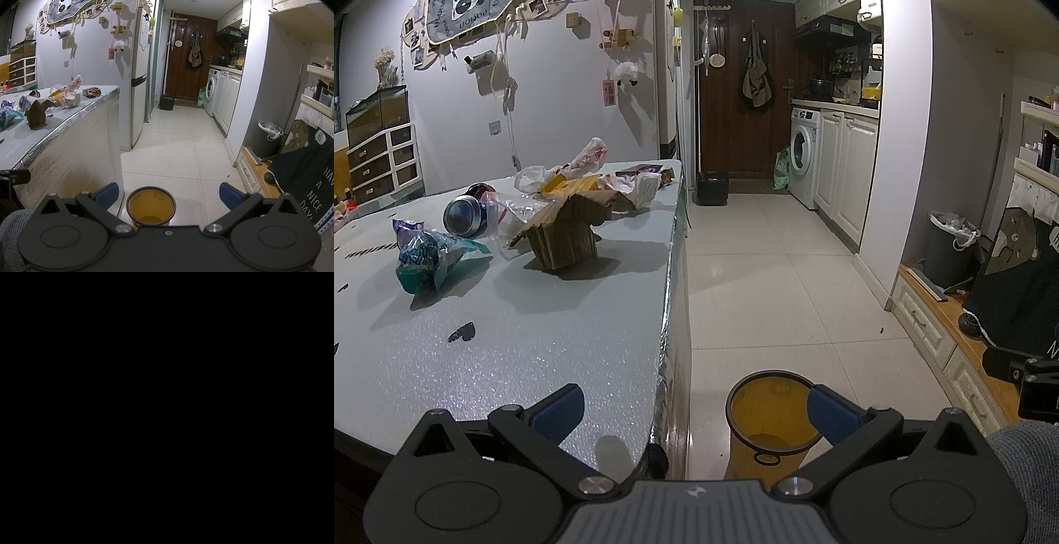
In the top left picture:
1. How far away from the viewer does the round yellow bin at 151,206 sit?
88.3 cm
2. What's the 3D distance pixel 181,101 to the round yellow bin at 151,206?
267.5 cm
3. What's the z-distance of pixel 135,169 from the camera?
131.5 cm
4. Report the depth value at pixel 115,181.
80.5 cm
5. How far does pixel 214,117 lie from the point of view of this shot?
264.3 cm
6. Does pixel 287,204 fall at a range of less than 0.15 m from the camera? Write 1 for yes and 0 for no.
1
